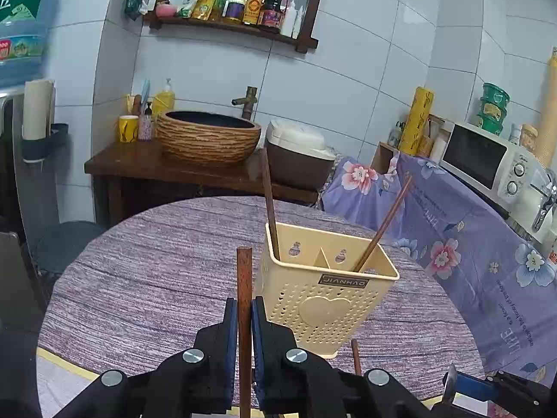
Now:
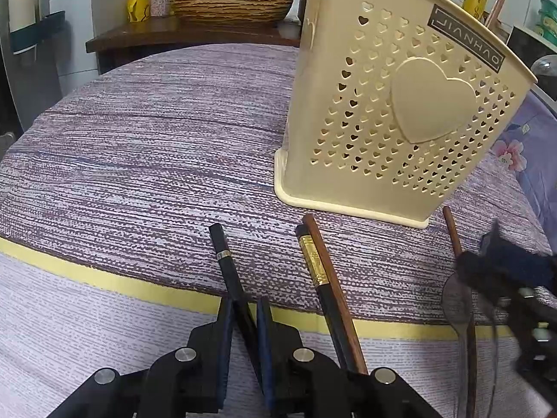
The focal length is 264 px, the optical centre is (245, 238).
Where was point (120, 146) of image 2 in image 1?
[147, 312]
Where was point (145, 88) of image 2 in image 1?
[151, 255]
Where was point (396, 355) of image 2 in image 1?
out of view
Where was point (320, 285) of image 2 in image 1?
hidden
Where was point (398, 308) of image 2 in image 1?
hidden
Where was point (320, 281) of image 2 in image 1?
hidden
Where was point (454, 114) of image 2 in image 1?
[336, 311]
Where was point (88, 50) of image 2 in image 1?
[86, 171]
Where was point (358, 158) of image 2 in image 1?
hidden
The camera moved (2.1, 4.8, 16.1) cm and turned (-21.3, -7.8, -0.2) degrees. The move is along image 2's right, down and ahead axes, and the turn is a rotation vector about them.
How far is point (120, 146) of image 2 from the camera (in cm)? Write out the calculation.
Match in image 1: (147, 312)
Lens distortion: too large to triangulate
Depth ~ 19.4 cm
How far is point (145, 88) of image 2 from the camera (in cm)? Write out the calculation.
Match in image 1: (151, 255)
Lens distortion: too large to triangulate
Depth ~ 26.2 cm
